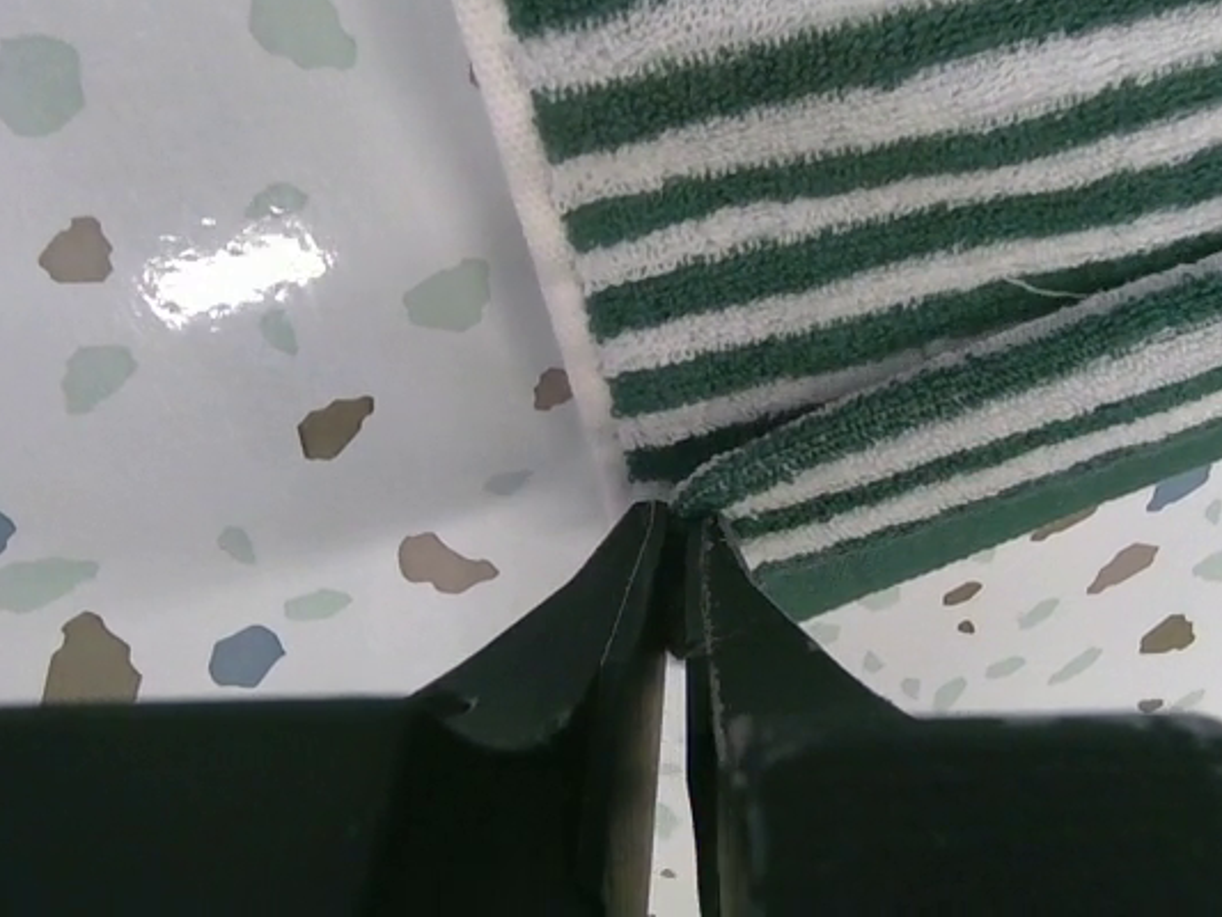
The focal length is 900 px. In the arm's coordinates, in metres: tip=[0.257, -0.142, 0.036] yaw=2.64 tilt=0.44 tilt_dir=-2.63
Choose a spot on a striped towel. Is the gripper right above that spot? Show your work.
Striped towel: pixel (973, 166)
Going straight down, the gripper lands at: (655, 463)
Error right in the image ≈ 0.054 m
Error up in the image ≈ 0.052 m
Image right, in the arm's axes = (cos(yaw), sin(yaw)) = (cos(2.64), sin(2.64)) = (-0.877, 0.481)
Image up, in the arm's axes = (-sin(yaw), cos(yaw)) = (-0.481, -0.877)
Move = error right × image right + error up × image up = 0.054 × (-0.877, 0.481) + 0.052 × (-0.481, -0.877) = (-0.072, -0.020) m
Goal = tip + move = (0.257, -0.142) + (-0.072, -0.020) = (0.185, -0.162) m
Distance to move = √((-0.072)² + (-0.020)²) = 0.075 m
Lined up (within 0.02 m)? 0.075 ≥ 0.02, so no
